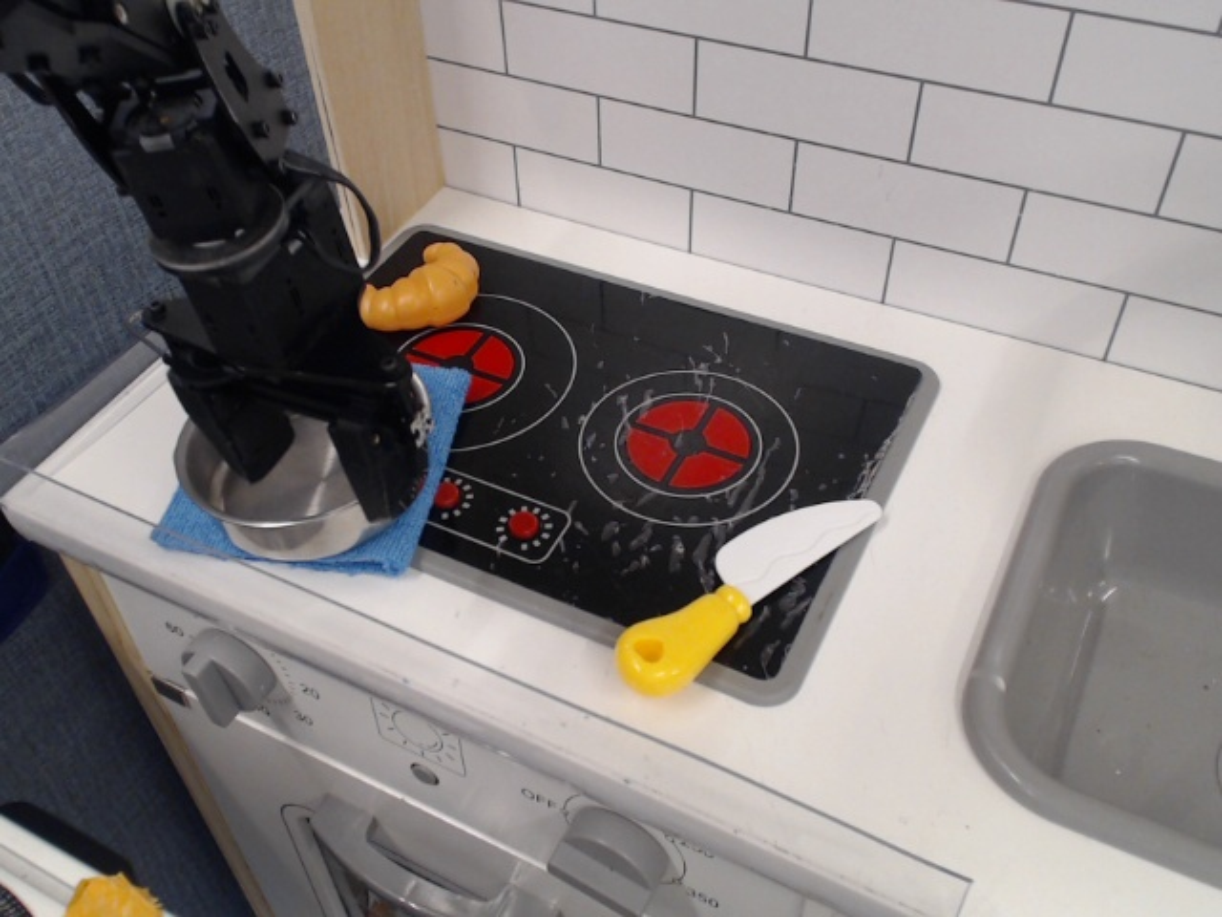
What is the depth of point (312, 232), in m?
0.35
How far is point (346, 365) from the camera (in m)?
0.35
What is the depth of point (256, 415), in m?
0.41
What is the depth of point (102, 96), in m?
0.32
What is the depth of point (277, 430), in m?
0.42
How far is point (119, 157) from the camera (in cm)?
30.6
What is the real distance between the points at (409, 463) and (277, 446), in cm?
5.9
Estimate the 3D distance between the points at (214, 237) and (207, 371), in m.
0.07
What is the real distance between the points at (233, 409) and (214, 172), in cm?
10.9
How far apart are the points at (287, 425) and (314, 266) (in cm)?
8.8
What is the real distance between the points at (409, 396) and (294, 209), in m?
0.07
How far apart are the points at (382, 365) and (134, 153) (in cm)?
8.9
